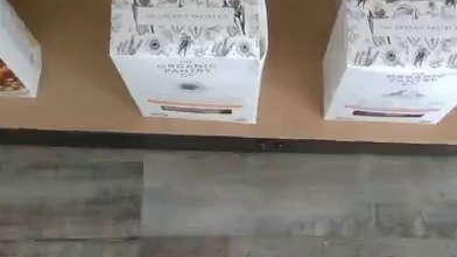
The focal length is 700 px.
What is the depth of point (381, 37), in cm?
56.3
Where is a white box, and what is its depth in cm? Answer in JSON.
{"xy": [187, 44], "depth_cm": 55.5}
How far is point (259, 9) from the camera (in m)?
0.556
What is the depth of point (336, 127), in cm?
73.5
